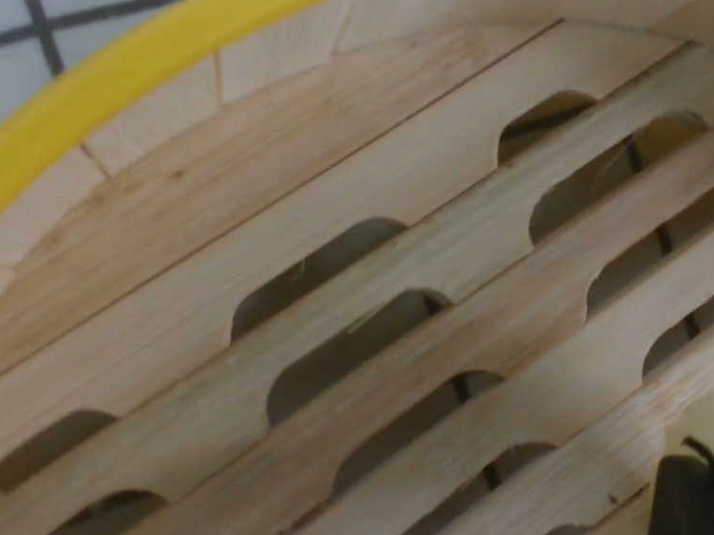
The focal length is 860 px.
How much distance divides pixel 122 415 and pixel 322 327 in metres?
0.034

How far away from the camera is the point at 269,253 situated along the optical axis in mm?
142

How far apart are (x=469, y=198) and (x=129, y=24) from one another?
7.3 centimetres

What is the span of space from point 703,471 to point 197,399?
0.250 ft

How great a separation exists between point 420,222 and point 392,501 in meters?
0.047

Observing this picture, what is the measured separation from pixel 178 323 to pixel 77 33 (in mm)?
63

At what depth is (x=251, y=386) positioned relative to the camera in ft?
0.454

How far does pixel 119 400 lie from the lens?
13.6 centimetres

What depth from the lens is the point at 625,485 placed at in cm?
14.2

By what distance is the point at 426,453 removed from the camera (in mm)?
139

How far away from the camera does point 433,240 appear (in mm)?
146

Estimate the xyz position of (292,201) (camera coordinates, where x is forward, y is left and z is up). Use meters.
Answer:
(0.144, 0.011, 0.011)

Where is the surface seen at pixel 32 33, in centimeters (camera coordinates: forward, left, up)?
(16.5, 5.9, 4.2)

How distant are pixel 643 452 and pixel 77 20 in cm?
12.9

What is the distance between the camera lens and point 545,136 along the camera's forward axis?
0.152 metres

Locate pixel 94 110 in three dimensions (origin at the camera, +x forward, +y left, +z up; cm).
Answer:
(12.0, 3.5, 2.1)

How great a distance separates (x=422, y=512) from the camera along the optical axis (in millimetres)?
138

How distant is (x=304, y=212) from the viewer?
0.472 ft
